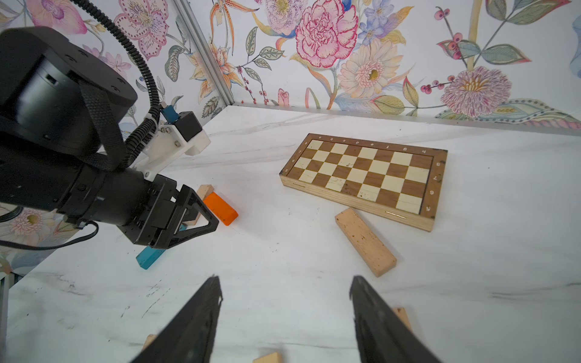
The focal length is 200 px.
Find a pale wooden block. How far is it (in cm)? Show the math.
Location: (380, 260)
Edge pixels: (355, 248), (374, 234)
Span in pixels = sqrt((374 - 355)^2 + (248 - 234)^2) = 24 px
True span: about 3.1 cm
Depth = focal length * true span / span in pixels = 200 * 3.1 / 24 = 25.8 cm
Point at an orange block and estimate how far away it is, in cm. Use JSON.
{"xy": [222, 210], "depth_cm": 38.6}
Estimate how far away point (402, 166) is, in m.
0.311
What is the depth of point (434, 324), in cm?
20.5
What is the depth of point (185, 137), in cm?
23.5
